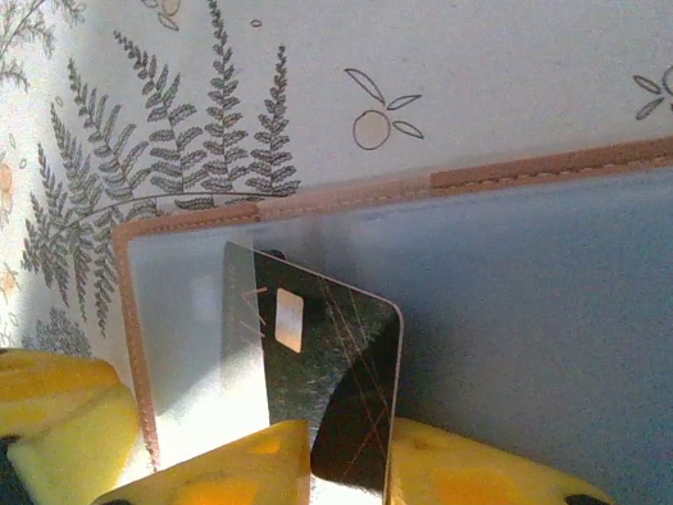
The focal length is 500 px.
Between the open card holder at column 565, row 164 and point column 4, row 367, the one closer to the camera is the open card holder at column 565, row 164.
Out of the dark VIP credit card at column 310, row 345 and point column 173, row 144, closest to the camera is the dark VIP credit card at column 310, row 345.
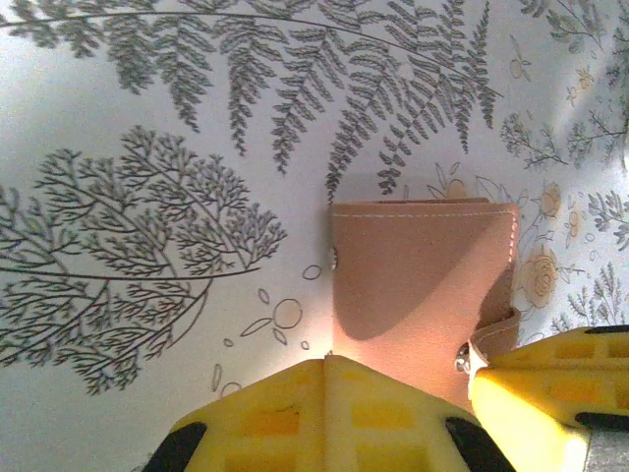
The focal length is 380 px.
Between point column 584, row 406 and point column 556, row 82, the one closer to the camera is point column 584, row 406.
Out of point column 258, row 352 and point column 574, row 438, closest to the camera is point column 574, row 438.
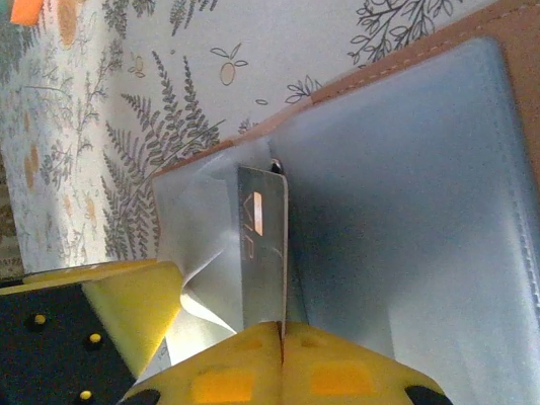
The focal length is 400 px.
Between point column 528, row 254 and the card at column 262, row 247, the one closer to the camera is point column 528, row 254.
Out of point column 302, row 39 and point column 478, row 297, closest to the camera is point column 478, row 297.
